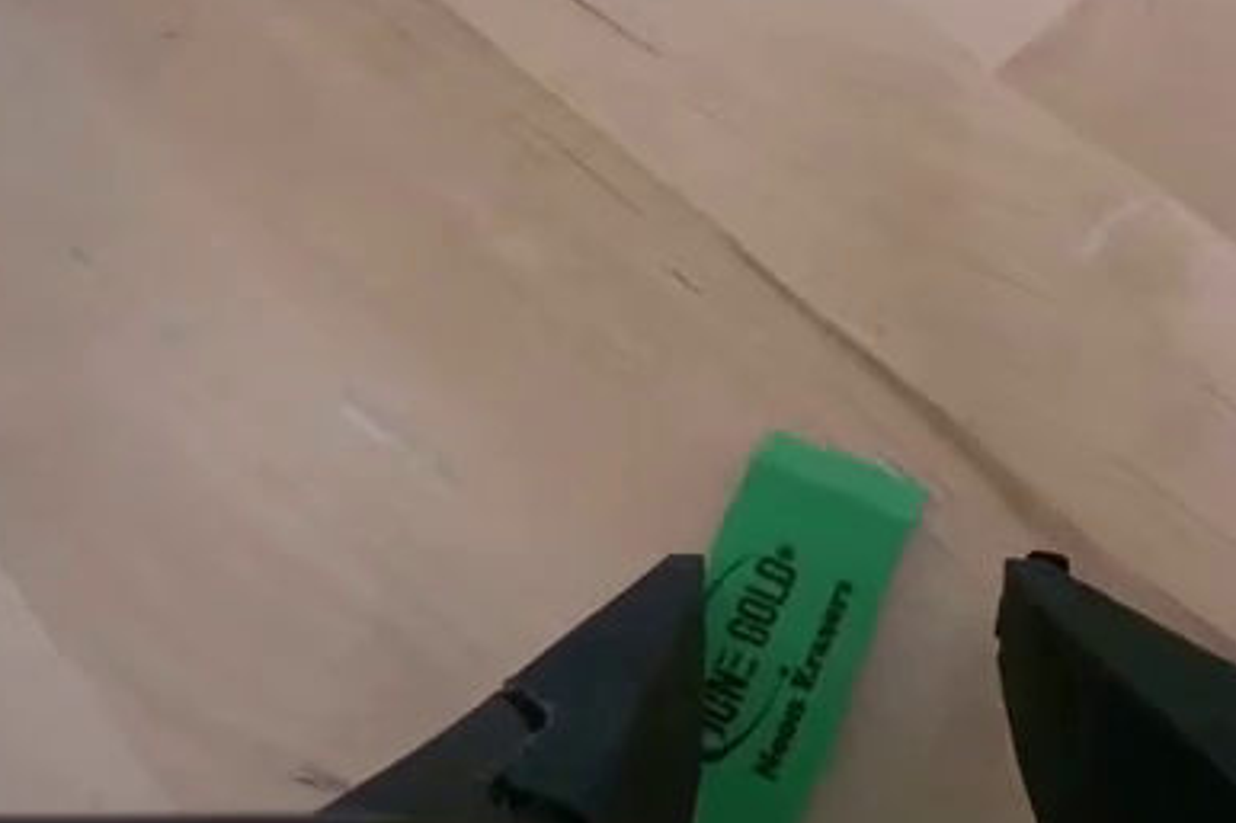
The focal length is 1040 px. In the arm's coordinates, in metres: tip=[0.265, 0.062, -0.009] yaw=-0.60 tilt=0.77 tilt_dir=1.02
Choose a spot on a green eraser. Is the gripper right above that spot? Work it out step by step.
Green eraser: at (821, 520)
Where the gripper would land: (866, 600)
Error right in the image ≈ -0.004 m
Error up in the image ≈ 0.008 m
Image right, in the arm's axes = (cos(yaw), sin(yaw)) = (cos(-0.60), sin(-0.60)) = (0.825, -0.565)
Image up, in the arm's axes = (-sin(yaw), cos(yaw)) = (0.565, 0.825)
Move = error right · image right + error up · image up = -0.004 · (0.825, -0.565) + 0.008 · (0.565, 0.825) = (0.001, 0.009) m
New position = tip + move = (0.265, 0.062) + (0.001, 0.009) = (0.266, 0.071) m
Distance to move = √(0.001² + 0.009²) = 0.009 m
Lined up (within 0.02 m)? 0.009 < 0.02, so yes
